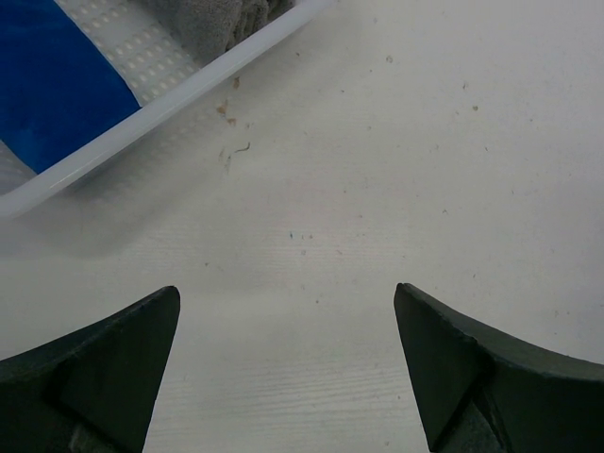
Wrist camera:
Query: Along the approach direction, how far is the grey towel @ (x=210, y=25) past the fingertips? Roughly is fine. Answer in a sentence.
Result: Only counting the approach direction, the grey towel @ (x=210, y=25) is forward of the fingertip plane by 217 millimetres.
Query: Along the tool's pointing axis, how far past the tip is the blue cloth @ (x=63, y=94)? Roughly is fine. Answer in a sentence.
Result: The along-axis distance from the fingertips to the blue cloth @ (x=63, y=94) works out to 161 millimetres.
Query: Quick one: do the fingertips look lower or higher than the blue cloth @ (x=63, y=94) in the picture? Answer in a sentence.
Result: The fingertips are lower in the picture.
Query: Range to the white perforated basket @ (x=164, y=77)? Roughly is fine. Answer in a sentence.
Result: The white perforated basket @ (x=164, y=77) is at a depth of 326 millimetres.
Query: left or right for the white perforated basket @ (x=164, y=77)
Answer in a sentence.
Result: Aligning the TCP with the white perforated basket @ (x=164, y=77) requires a shift to the left.
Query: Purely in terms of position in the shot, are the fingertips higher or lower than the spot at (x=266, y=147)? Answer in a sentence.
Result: In the shot, the fingertips appear lower than the spot at (x=266, y=147).
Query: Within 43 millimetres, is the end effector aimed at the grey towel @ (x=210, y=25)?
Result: no
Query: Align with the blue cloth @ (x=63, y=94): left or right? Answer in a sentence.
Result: Relative to my fingers, the blue cloth @ (x=63, y=94) is on my left.
